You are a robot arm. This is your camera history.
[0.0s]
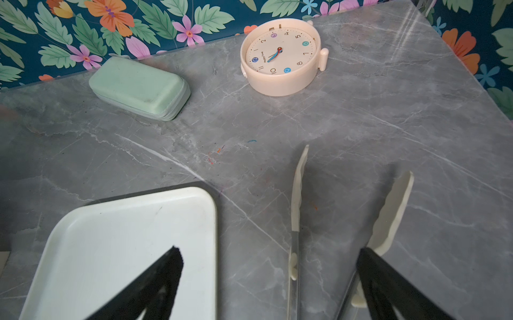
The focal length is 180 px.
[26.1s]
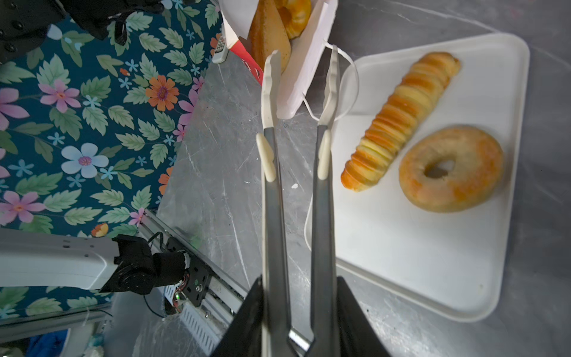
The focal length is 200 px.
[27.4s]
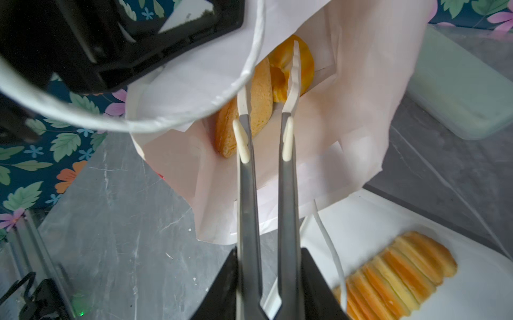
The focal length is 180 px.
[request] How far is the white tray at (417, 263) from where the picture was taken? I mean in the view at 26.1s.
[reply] About 234 millimetres
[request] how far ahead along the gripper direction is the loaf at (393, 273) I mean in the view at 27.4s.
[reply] About 53 millimetres
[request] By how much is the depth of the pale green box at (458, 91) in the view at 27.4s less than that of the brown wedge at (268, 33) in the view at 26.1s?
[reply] 146 millimetres
